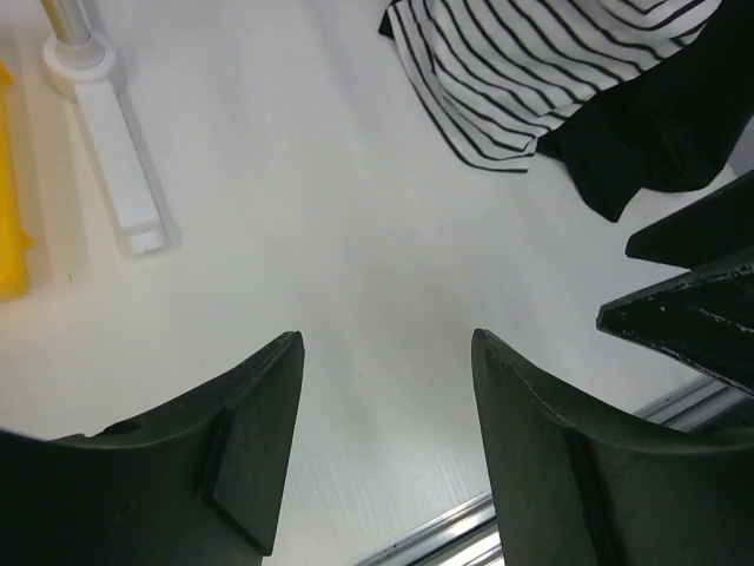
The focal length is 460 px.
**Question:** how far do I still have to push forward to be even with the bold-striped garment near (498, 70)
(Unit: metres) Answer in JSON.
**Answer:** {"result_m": 0.342}

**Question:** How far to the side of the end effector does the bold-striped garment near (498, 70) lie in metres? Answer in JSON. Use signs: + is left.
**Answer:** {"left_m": -0.103}

